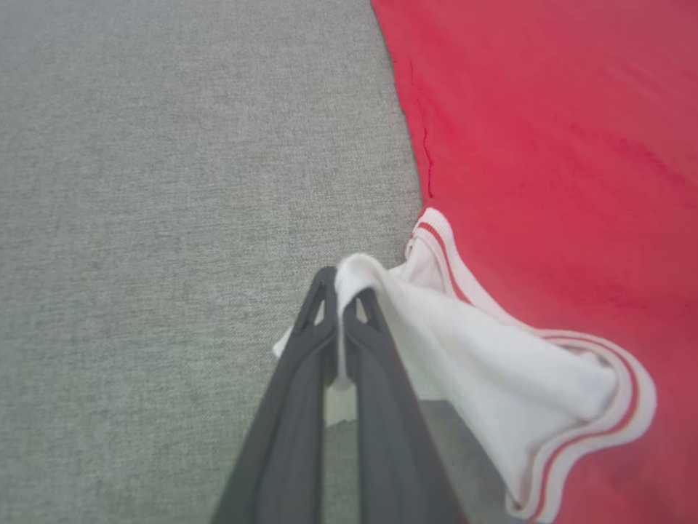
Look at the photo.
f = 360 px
Pick the farther one: the spot at pixel [414, 134] or the spot at pixel [694, 412].

the spot at pixel [414, 134]

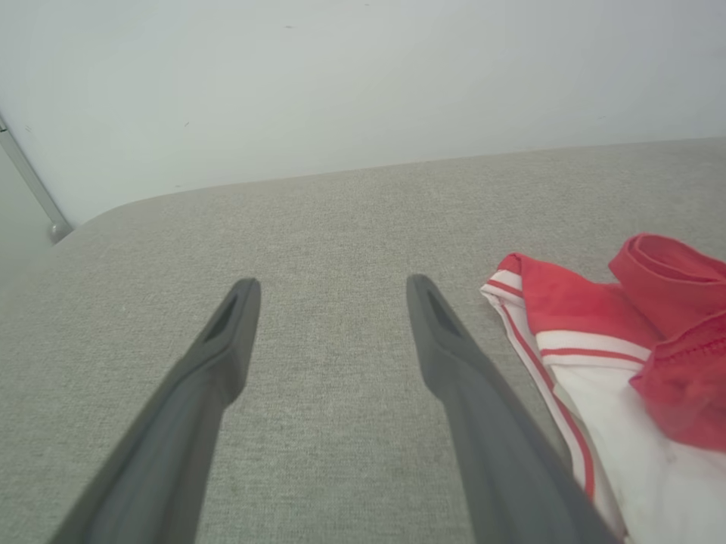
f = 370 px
Pick the farther one: the spot at pixel [401, 184] or the spot at pixel [386, 372].

the spot at pixel [401, 184]

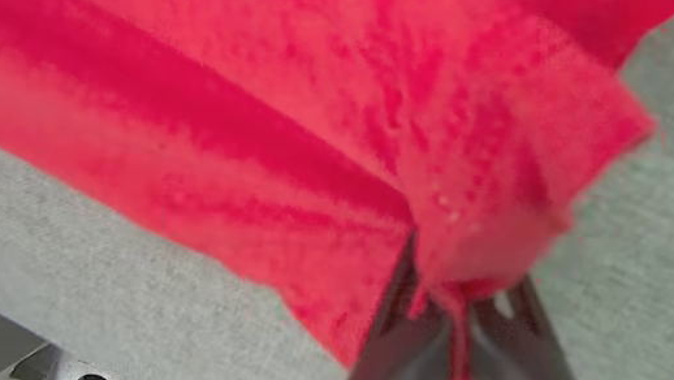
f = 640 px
Pick the farther one: the spot at pixel [502, 24] or the spot at pixel [383, 240].

the spot at pixel [383, 240]

